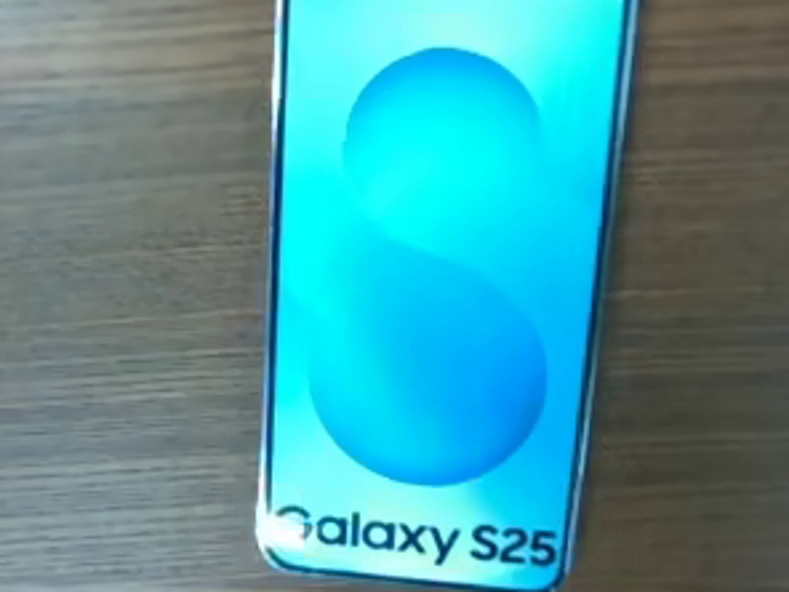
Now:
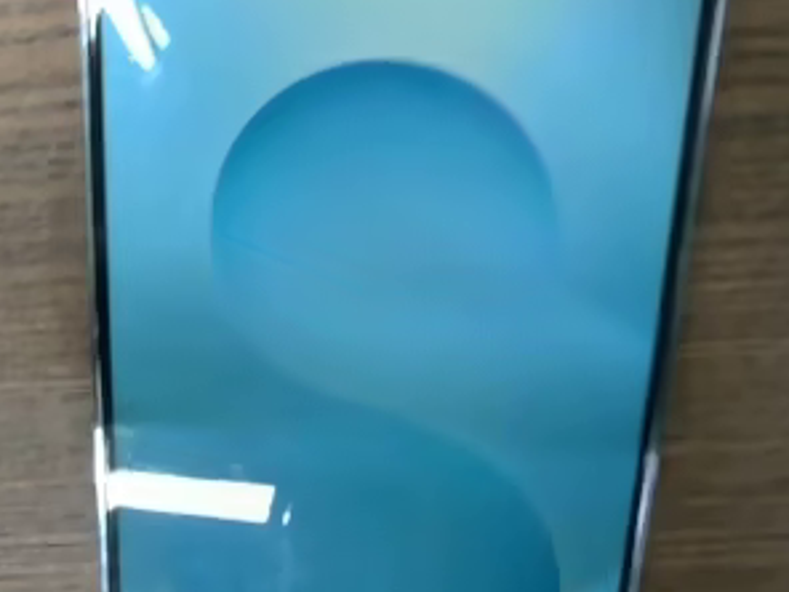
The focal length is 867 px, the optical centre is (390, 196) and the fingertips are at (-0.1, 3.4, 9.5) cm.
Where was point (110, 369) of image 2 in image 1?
[279, 231]
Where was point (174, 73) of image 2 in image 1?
[328, 55]
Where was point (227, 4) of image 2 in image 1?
[361, 15]
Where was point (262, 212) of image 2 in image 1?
[374, 135]
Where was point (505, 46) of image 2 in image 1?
[513, 41]
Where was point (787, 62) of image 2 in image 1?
[677, 54]
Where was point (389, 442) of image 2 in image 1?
[446, 280]
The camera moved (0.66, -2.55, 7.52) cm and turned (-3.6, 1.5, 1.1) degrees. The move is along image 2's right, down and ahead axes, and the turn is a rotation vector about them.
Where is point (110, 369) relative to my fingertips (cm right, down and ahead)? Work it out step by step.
In image 1: (279, 231)
Lens distortion: small
Corrected for the turn = (279, 231) rotated by (3.6, -1.5, -1.1) degrees = (256, 179)
Shift in y = 179 − 369 = -190 px
Pixels from centre = 179 − 196 = -17 px
Depth = (focal length × move down − pixels from centre × move ahead) ÷ shift = (867 × (-2.55) − (-17) × 7.52) ÷ (-190) = (-2210.85 − (-127.84)) ÷ (-190) = -2083.01 ÷ (-190) = 11.0 cm
Right of the camera = (x − centre x) × depth ÷ focal length = (110 − 390) × 11.0 ÷ 867 = -3.6 cm
Down from the camera = (y − centre y) × depth ÷ focal length = (369 − 196) × 11.0 ÷ 867 = 2.2 cm
Offset = (right, down, depth) − fingertips = (-3.6, 2.2, 11.0) − (-0.1, 3.4, 9.5) = (-3.5, -1.2, 1.5) cm
Is that point where the fingertips would close? no
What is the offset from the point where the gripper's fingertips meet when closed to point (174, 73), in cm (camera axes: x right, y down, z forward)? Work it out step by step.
In image 1: (328, 55)
Lens distortion: small
Corrected for the turn = (328, 55) rotated by (3.6, -1.5, -1.1) degrees = (301, 0)
Shift in x = 301 − 174 = 127 px
Pixels from centre = 301 − 390 = -89 px
Depth = (focal length × move right − pixels from centre × move ahead) ÷ shift = (867 × 0.66 − (-89) × 7.52) ÷ 127 = (572.22 − (-669.28)) ÷ 127 = 1241.5 ÷ 127 = 9.8 cm
Right of the camera = (x − centre x) × depth ÷ focal length = (174 − 390) × 9.8 ÷ 867 = -2.4 cm
Down from the camera = (y − centre y) × depth ÷ focal length = (73 − 196) × 9.8 ÷ 867 = -1.4 cm
Offset = (right, down, depth) − fingertips = (-2.4, -1.4, 9.8) − (-0.1, 3.4, 9.5) = (-2.3, -4.8, 0.3) cm
Is that point where the fingertips would close? no
